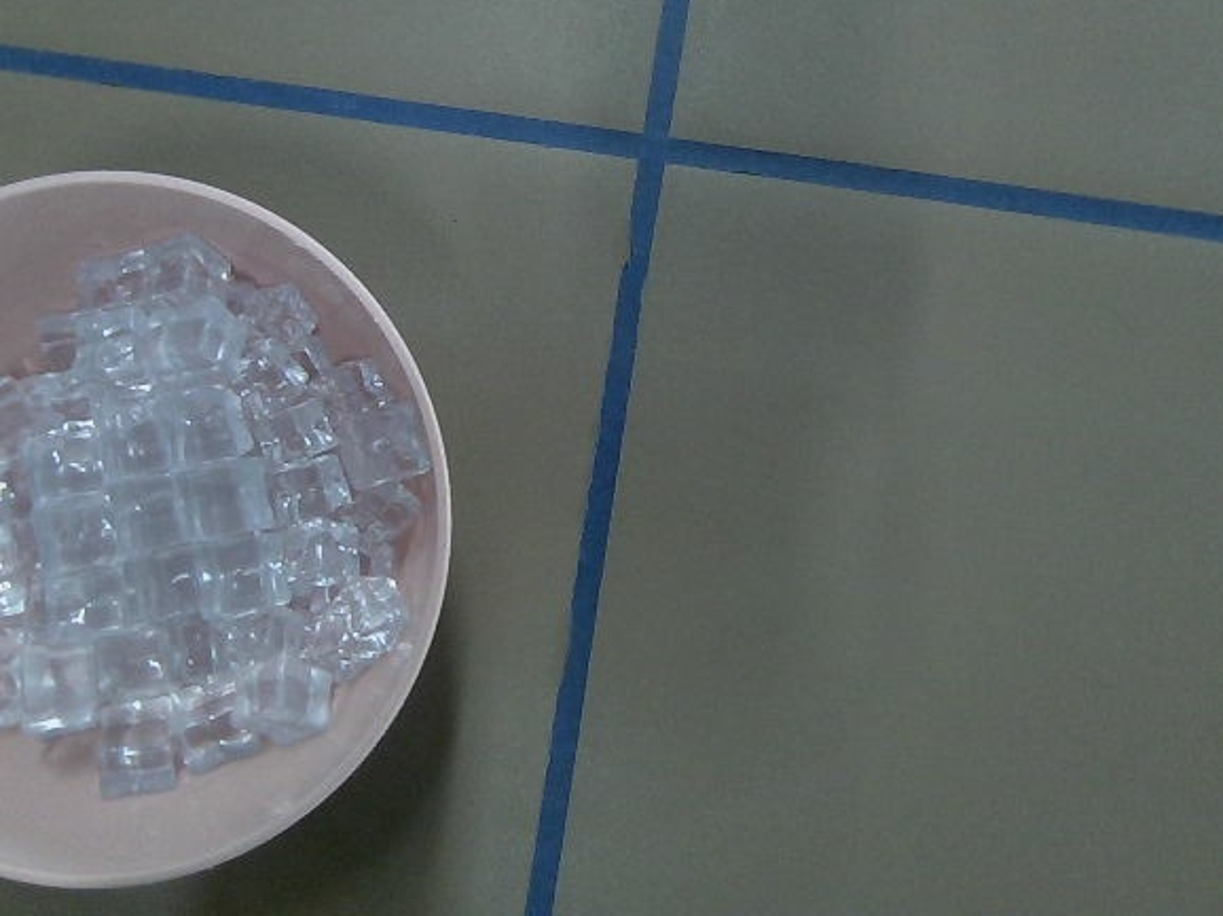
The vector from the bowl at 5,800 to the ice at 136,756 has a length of 1.5 inches.
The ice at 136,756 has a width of 0.9 inches.
